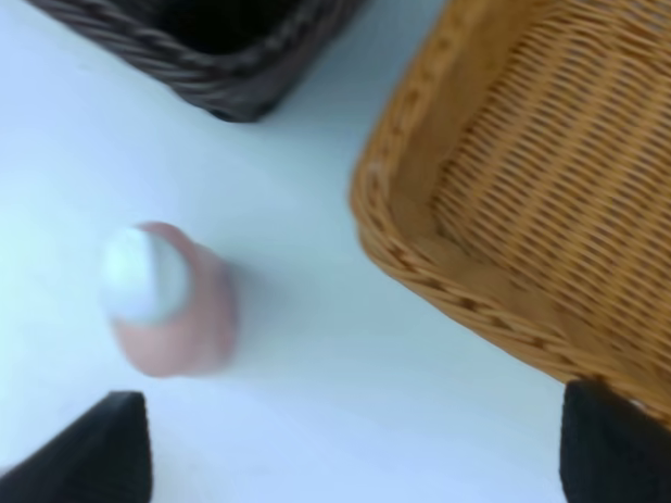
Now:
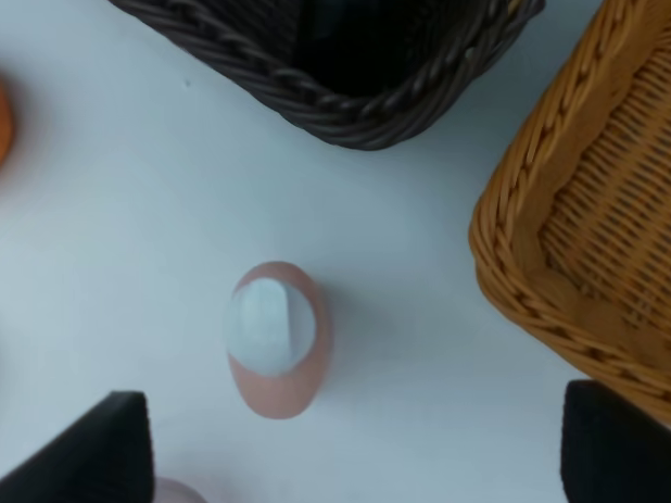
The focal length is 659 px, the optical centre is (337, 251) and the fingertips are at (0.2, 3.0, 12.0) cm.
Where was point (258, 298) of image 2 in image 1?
[125, 247]
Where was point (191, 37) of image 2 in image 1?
[53, 2]
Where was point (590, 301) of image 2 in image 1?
[478, 265]
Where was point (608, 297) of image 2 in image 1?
[497, 262]
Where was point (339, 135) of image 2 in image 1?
[203, 92]
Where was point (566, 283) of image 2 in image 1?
[455, 249]
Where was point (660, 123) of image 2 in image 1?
[541, 95]
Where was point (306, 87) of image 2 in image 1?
[167, 46]
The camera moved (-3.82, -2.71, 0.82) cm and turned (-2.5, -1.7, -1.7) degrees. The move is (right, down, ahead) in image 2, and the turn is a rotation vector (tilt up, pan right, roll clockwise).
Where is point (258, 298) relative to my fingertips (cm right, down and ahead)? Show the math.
Same point in image 1: (125, 247)
Lens distortion: small
With the camera's turn undone = (125, 247) rotated by (2.5, 1.7, 1.7) degrees = (147, 212)
Disparity in x = 147 - 258 = -111 px
Pixels from centre = 147 - 337 = -190 px
Depth = (focal length * move right - pixels from centre * move ahead) / disparity = (659 * (-3.82) - (-190) * 0.82) / (-111) = (-2517.38 - (-155.8)) / (-111) = -2361.58 / (-111) = 21.3 cm
Right of the camera = (x - centre x) * depth / focal length = (258 - 337) * 21.3 / 659 = -2.6 cm
Down from the camera = (y - centre y) * depth / focal length = (298 - 251) * 21.3 / 659 = 1.5 cm
From the fingertips = (right, down, depth) - fingertips = (-2.6, 1.5, 21.3) - (0.2, 3.0, 12.0) = (-2.8, -1.5, 9.3) cm
Would closing now pinch that exact spot? no
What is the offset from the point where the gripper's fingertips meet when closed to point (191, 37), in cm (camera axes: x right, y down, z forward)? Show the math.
Same point in image 1: (53, 2)
Lens distortion: small
With the camera's turn undone = (53, 2) rotated by (2.5, 1.7, 1.7) degrees = (79, -36)
Disparity in x = 79 - 191 = -112 px
Pixels from centre = 79 - 337 = -258 px
Depth = (focal length * move right - pixels from centre * move ahead) / disparity = (659 * (-3.82) - (-258) * 0.82) / (-112) = (-2517.38 - (-211.56)) / (-112) = -2305.82 / (-112) = 20.6 cm
Right of the camera = (x - centre x) * depth / focal length = (191 - 337) * 20.6 / 659 = -4.6 cm
Down from the camera = (y - centre y) * depth / focal length = (37 - 251) * 20.6 / 659 = -6.7 cm
From the fingertips = (right, down, depth) - fingertips = (-4.6, -6.7, 20.6) - (0.2, 3.0, 12.0) = (-4.8, -9.7, 8.6) cm
Would closing now pinch that exact spot? no
